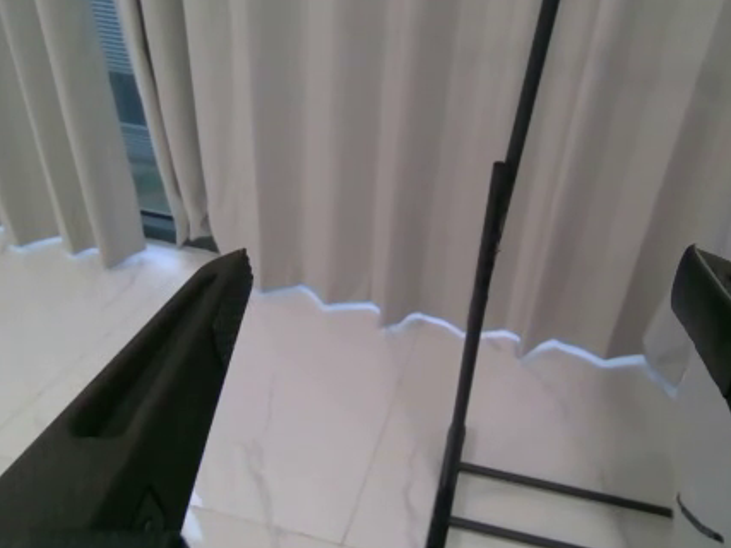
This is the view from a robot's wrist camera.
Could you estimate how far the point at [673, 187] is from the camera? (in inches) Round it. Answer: Approximately 51 inches
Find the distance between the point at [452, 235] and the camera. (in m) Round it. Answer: Approximately 1.57 metres
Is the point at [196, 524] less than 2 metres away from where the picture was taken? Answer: Yes
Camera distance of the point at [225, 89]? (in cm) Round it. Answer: Approximately 154 centimetres
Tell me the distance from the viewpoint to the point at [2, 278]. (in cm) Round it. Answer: Approximately 179 centimetres
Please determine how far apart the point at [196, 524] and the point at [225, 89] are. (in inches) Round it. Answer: Approximately 42 inches
